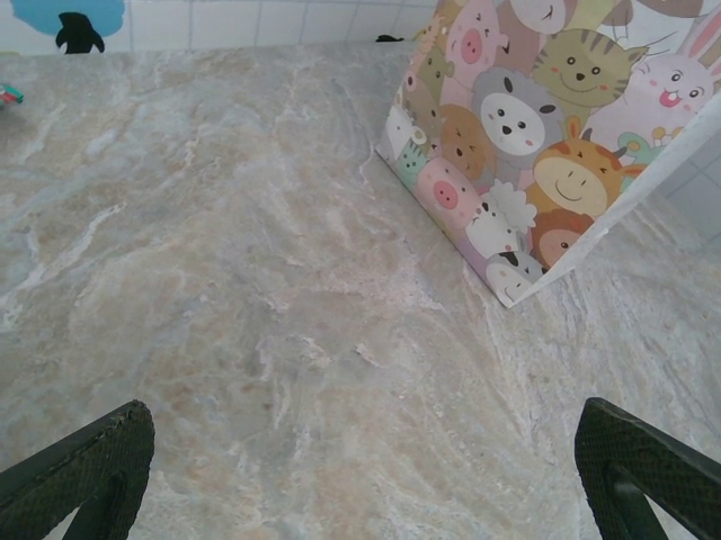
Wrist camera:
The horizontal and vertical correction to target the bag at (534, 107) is 11.2cm right and 3.7cm up.
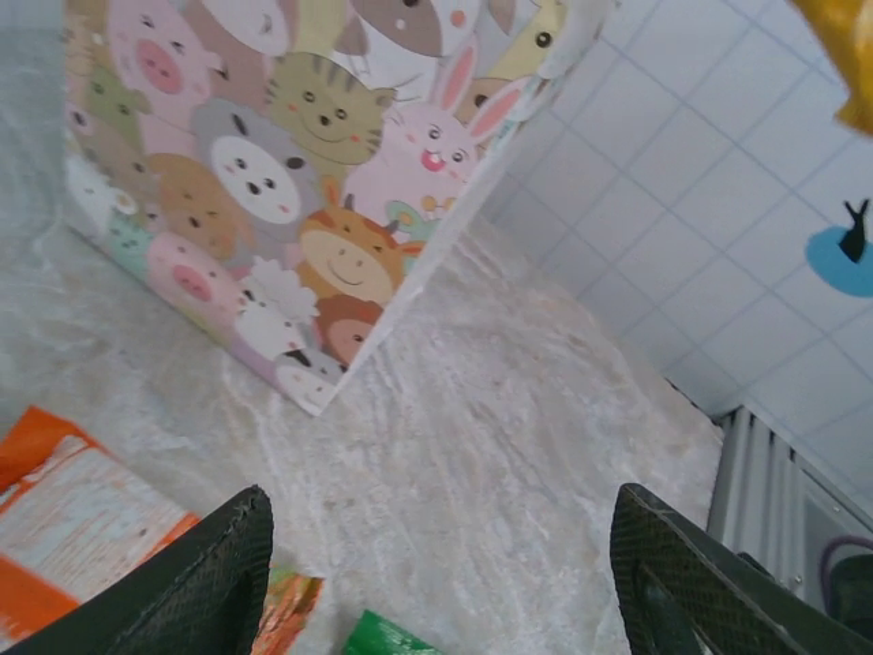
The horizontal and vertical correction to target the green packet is 3.1cm left and 19.1cm down.
